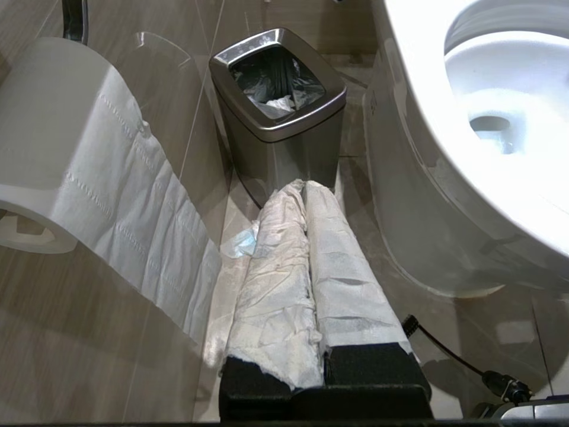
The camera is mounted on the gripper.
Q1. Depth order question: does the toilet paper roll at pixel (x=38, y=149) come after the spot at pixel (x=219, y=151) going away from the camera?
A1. nope

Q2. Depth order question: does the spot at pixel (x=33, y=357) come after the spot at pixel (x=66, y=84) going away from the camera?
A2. yep

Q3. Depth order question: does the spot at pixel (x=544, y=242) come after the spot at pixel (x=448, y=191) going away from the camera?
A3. nope

